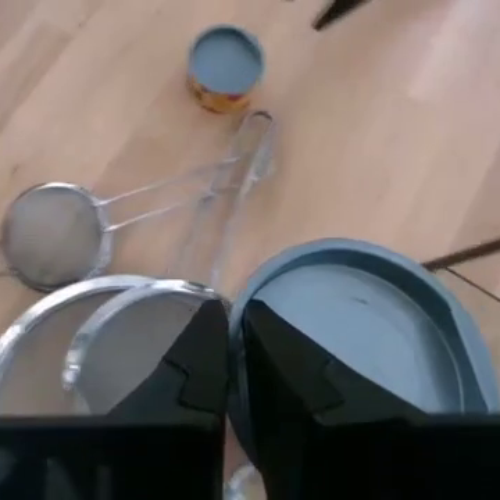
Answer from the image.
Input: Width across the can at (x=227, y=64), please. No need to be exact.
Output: 0.06 m
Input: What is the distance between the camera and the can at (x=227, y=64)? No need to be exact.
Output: 0.37 m
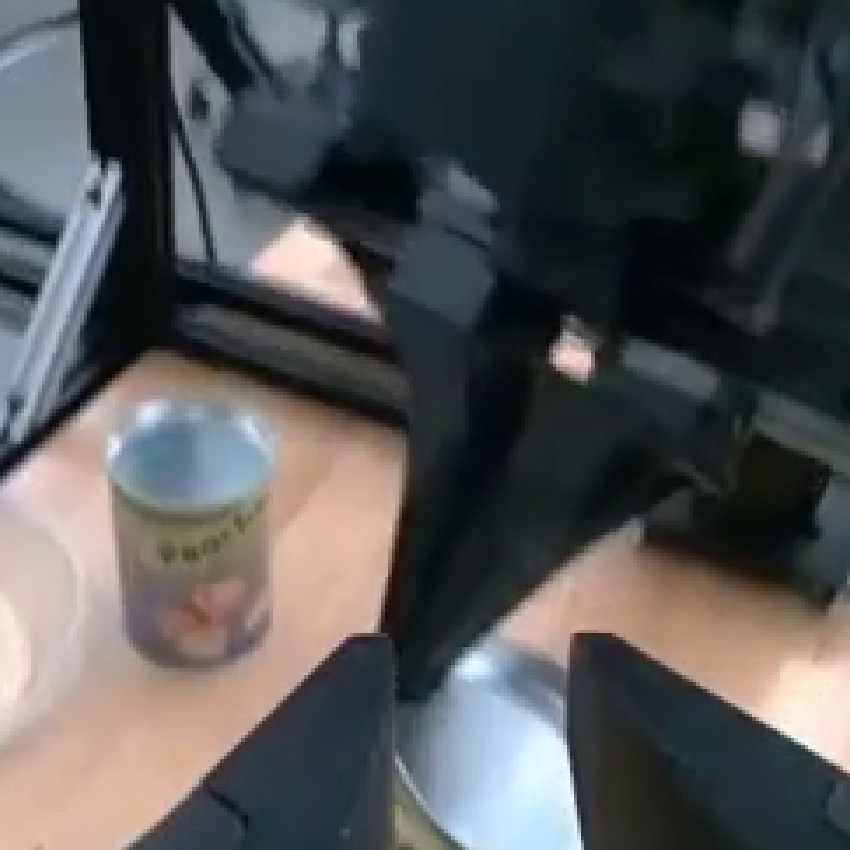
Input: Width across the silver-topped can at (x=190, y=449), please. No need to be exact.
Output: 0.06 m
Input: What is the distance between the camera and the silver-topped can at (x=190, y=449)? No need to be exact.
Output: 0.45 m
